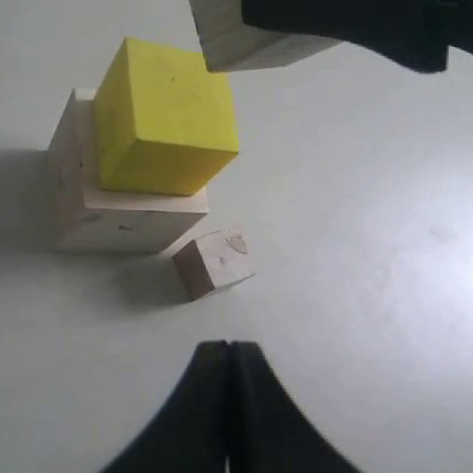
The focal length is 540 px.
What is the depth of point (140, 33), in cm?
47.3
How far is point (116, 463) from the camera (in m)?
0.071
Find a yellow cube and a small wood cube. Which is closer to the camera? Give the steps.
Yellow cube: at (162, 110), depth ~ 27.9 cm
Small wood cube: at (214, 262), depth ~ 38.2 cm
Depths: 27.9 < 38.2
Closer: yellow cube
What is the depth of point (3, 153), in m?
0.376
